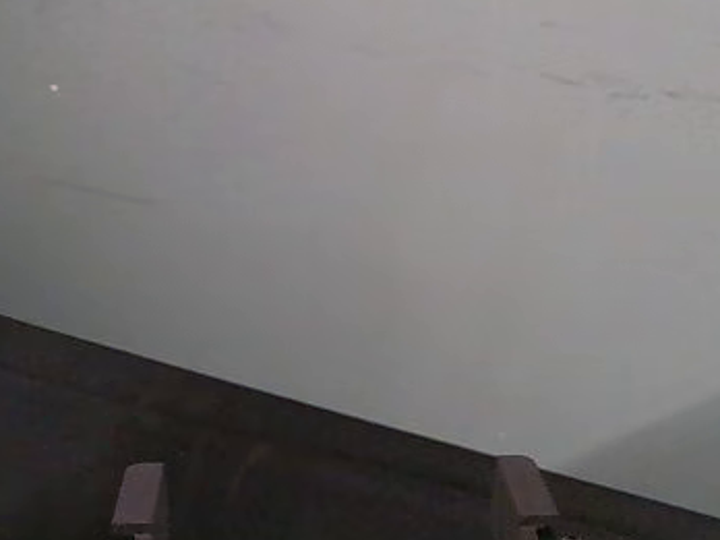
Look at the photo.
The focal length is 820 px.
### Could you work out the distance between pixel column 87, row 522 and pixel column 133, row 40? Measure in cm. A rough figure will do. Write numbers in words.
forty-six centimetres

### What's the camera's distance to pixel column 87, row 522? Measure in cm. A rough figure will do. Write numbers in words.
thirty-three centimetres

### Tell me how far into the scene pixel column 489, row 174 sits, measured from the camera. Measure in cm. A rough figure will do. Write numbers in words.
sixty-eight centimetres

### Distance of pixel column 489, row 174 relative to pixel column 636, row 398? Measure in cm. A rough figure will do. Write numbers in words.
twenty-four centimetres

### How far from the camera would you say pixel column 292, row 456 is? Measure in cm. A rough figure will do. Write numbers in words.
thirty-nine centimetres

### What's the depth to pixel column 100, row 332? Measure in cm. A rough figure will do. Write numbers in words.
eighty centimetres

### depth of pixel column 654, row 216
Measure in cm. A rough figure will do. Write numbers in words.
sixty-seven centimetres

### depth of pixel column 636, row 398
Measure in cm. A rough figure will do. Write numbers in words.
seventy-five centimetres

